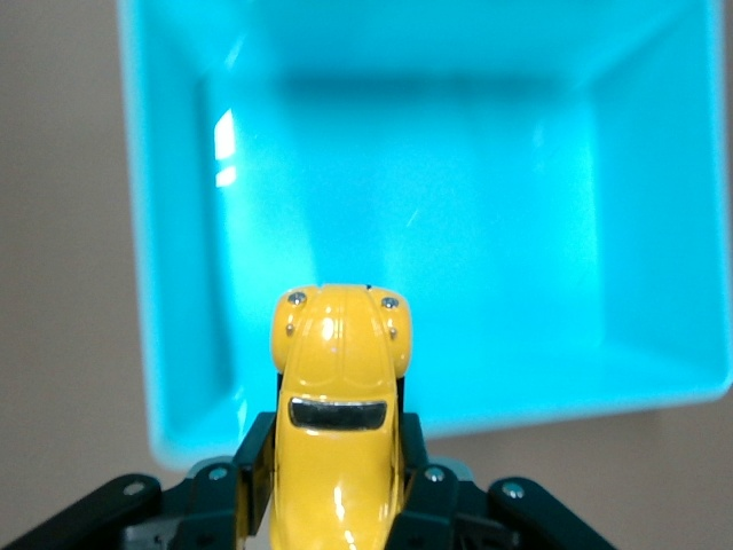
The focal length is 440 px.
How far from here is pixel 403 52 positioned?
0.302 meters

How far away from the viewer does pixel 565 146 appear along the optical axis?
35.8 centimetres

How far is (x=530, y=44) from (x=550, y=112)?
69 millimetres

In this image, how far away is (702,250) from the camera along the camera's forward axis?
0.904 ft

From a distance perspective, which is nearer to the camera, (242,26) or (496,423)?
(242,26)

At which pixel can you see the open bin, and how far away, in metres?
[640, 229], 0.320 metres

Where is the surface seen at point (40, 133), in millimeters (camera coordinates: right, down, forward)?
(-225, -98, 300)

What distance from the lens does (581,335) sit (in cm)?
35.6

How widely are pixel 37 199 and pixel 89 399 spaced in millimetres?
141

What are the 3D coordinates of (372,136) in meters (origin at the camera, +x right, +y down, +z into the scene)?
(0.003, -0.105, 0.333)

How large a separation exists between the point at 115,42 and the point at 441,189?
25.5cm

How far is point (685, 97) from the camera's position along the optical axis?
27.6 centimetres

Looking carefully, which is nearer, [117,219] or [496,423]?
[117,219]

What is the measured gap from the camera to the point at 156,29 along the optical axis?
22.5 cm

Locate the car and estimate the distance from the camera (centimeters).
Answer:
(339,389), 14.0 centimeters

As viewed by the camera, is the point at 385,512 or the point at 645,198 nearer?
the point at 385,512

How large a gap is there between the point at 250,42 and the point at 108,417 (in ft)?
0.879

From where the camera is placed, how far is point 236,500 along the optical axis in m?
0.106

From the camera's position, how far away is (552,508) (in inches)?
3.97
